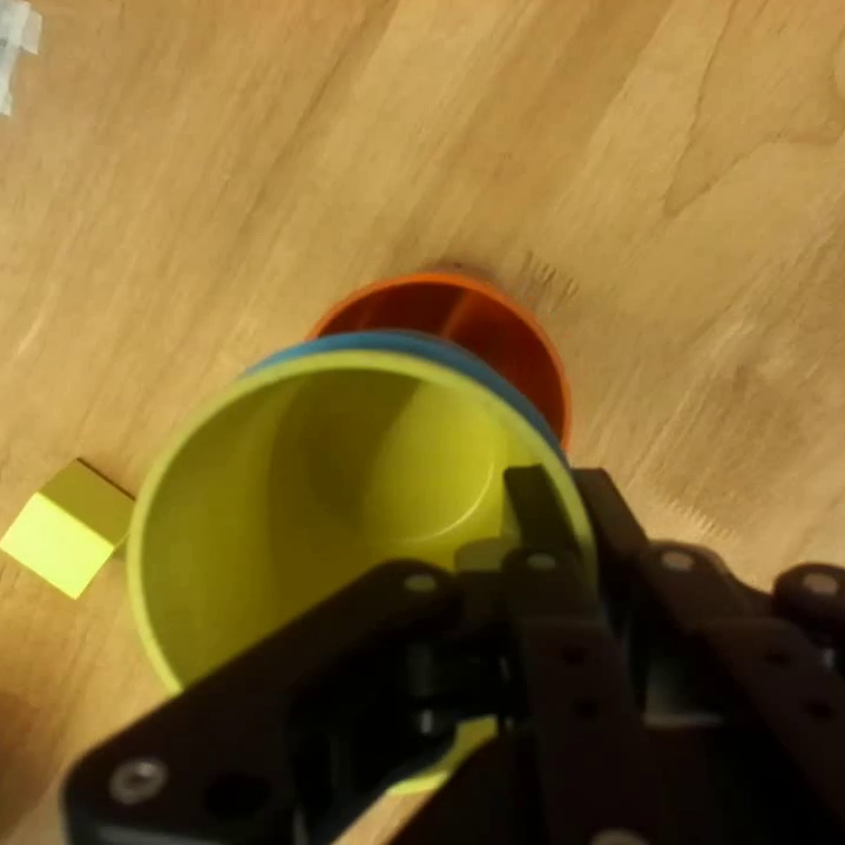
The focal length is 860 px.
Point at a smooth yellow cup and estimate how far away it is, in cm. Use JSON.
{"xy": [325, 477], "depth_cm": 22.2}
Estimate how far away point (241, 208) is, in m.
0.301
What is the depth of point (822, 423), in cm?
31.2
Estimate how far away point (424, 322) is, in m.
0.295
